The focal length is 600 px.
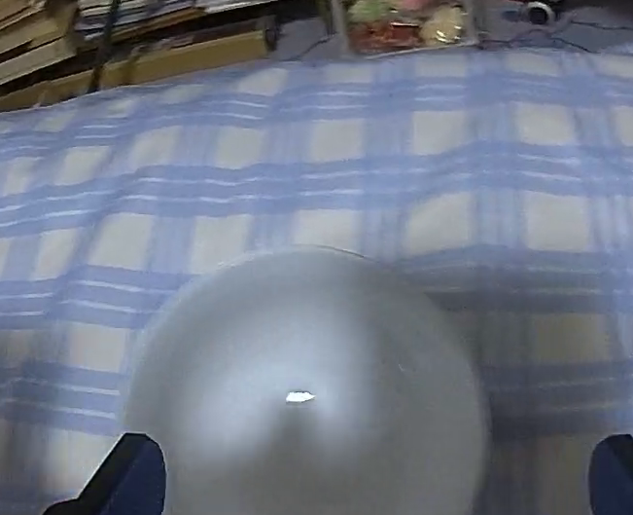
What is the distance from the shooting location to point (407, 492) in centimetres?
16.2

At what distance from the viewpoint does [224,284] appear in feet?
0.624

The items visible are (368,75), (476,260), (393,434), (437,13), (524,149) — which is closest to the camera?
(393,434)

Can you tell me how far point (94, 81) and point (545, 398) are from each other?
93.9 centimetres

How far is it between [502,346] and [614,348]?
41 mm

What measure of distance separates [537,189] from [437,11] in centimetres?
67.7

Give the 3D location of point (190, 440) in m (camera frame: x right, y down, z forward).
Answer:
(-0.043, 0.060, 0.192)

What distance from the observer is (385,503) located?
0.543ft

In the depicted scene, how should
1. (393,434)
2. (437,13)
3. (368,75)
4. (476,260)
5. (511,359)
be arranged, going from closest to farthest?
(393,434)
(511,359)
(476,260)
(368,75)
(437,13)

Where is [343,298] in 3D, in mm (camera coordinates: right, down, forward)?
(9, 13, 188)

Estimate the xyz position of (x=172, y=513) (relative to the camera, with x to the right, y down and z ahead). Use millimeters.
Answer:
(-47, 79, 173)

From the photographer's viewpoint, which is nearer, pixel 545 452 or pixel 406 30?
pixel 545 452

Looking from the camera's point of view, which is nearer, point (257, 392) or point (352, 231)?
point (257, 392)

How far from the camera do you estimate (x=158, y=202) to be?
288mm

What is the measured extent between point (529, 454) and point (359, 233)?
118 millimetres

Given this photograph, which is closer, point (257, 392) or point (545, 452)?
point (545, 452)

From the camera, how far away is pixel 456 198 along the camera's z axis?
0.248m

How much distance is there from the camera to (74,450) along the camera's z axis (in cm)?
23.0

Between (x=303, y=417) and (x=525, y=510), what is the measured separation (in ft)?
0.261

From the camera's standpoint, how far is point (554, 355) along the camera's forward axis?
197mm

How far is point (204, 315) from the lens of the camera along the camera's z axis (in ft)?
0.630

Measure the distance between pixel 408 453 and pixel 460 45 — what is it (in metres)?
0.769

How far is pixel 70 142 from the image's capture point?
33.8cm
